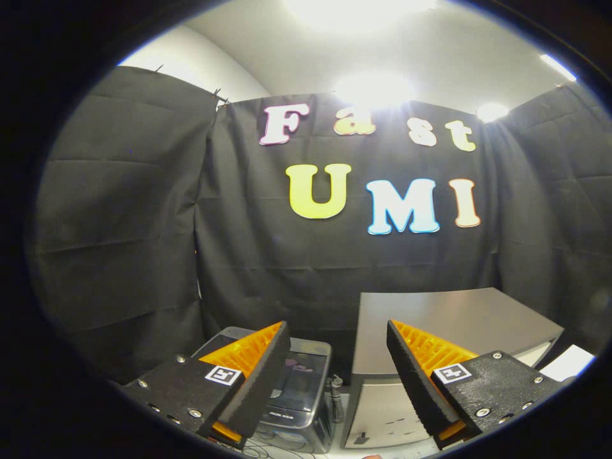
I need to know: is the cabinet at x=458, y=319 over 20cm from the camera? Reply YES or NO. YES.
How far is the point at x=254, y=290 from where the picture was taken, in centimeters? 102.0
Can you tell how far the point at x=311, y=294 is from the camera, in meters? 1.006
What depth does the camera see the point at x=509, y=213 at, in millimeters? 695
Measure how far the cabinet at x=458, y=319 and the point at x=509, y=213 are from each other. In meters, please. 0.926
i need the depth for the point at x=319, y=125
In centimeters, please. 107.3
